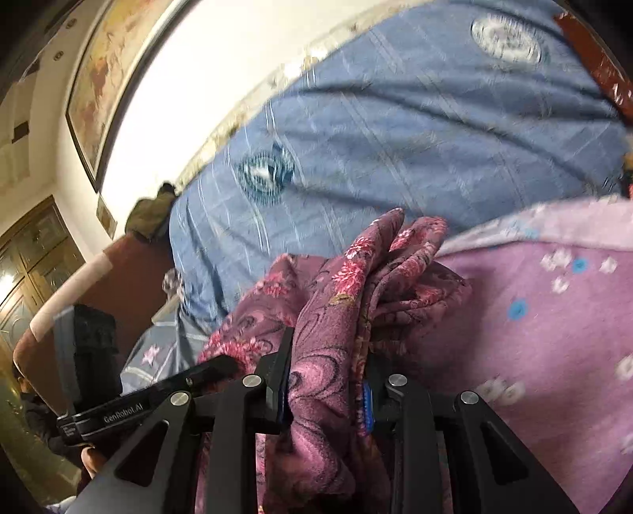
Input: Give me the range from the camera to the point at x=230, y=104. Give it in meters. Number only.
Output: 0.633
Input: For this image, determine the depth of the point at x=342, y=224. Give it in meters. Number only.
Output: 0.403
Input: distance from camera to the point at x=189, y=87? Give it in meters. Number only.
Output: 0.622
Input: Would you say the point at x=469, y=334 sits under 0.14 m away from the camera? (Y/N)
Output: N
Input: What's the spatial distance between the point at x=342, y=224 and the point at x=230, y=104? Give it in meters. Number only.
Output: 0.629
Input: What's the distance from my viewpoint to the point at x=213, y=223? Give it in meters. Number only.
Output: 0.563
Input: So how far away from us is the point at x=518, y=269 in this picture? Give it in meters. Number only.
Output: 0.214
